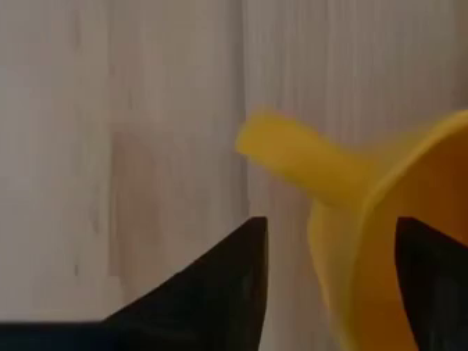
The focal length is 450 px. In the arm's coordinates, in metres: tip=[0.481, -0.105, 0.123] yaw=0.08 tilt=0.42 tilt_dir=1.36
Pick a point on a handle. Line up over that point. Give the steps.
Handle: pixel (289, 160)
Going straight down, the gripper lands at: (299, 219)
Error right in the image: about -0.012 m
Error up in the image: about 0.020 m
Image right, in the arm's axes = (cos(yaw), sin(yaw)) = (cos(0.08), sin(0.08)) = (0.997, 0.080)
Image up, in the arm's axes = (-sin(yaw), cos(yaw)) = (-0.080, 0.997)
Move = error right * image right + error up * image up = -0.012 * (0.997, 0.080) + 0.020 * (-0.080, 0.997) = (-0.014, 0.019) m
Target = tip + move = (0.481, -0.105) + (-0.014, 0.019) = (0.467, -0.086) m
Length of the move = sqrt((-0.014)^2 + 0.019^2) = 0.024 m
Lined up before the move (within 0.02 m)? 0.024 >= 0.02, so no
